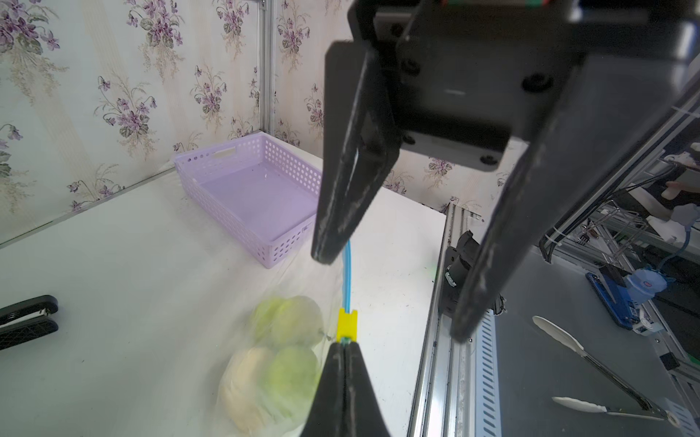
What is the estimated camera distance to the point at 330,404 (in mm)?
65

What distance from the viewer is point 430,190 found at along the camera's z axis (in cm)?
84.0

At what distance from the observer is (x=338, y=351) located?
0.09 metres

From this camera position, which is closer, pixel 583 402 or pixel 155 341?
pixel 155 341

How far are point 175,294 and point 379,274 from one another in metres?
0.39

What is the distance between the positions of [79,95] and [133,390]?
508mm

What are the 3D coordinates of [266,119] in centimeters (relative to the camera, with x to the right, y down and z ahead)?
(-30.7, -34.6, 93.8)

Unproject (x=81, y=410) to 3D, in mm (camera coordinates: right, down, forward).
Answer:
(-321, 221, 296)

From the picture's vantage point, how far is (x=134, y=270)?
431 millimetres

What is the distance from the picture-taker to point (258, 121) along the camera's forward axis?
3.059 feet

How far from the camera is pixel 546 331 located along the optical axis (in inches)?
20.87

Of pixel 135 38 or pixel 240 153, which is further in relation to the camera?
pixel 240 153

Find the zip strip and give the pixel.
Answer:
(346, 280)

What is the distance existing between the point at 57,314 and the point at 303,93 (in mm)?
777

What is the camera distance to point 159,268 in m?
0.44

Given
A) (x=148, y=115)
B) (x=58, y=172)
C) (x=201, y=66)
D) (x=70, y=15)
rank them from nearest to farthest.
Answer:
(x=70, y=15), (x=58, y=172), (x=148, y=115), (x=201, y=66)

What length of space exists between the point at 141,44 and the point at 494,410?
940 millimetres

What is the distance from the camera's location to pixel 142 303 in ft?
1.30
